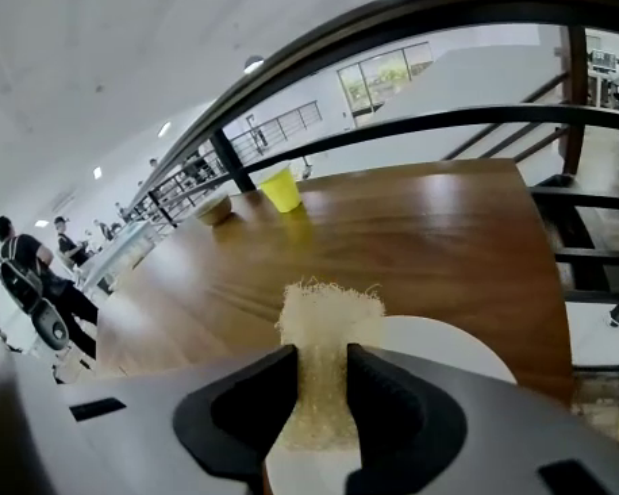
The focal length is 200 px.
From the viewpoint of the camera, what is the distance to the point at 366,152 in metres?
1.96

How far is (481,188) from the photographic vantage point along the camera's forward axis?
204mm

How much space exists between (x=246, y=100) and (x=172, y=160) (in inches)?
25.95

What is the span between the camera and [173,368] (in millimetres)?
201

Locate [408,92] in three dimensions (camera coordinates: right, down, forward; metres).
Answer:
(0.809, -1.294, 1.347)

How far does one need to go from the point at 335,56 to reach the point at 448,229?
37.8 centimetres

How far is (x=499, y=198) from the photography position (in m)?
0.18

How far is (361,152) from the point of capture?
1989 millimetres

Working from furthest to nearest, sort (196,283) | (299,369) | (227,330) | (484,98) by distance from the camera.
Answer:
1. (484,98)
2. (196,283)
3. (227,330)
4. (299,369)

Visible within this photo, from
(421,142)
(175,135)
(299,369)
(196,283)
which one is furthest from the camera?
(175,135)

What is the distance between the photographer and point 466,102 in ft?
3.73

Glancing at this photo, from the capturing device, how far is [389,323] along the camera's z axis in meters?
0.14

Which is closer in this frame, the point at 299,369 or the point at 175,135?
the point at 299,369

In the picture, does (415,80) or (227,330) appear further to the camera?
(415,80)

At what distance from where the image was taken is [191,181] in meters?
4.61

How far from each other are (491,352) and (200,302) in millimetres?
332

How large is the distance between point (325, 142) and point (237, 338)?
18.30 inches

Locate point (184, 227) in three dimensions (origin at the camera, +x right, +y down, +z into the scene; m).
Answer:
(-0.451, -0.070, 0.679)

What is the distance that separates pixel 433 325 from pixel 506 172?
25.5 centimetres

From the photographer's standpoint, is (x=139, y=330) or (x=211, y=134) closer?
(x=139, y=330)

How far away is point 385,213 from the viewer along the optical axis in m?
0.25

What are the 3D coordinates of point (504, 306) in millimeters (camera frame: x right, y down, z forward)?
(141, 43, 110)

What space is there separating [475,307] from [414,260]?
7.1 cm
